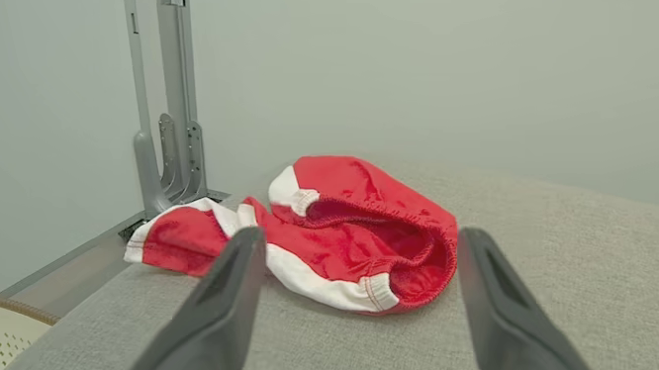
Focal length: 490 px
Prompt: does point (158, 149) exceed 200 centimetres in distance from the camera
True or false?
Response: false

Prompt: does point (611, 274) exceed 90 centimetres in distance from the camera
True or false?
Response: false

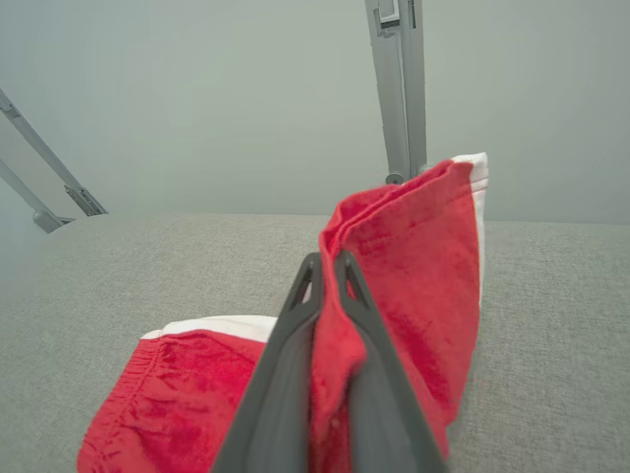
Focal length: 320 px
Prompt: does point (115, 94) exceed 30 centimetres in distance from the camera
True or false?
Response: true

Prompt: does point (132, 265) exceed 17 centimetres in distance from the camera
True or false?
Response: true

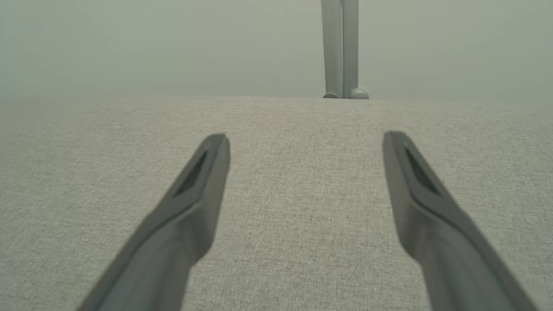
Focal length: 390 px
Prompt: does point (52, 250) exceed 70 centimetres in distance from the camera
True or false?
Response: false

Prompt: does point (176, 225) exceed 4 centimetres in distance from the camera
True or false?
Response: true

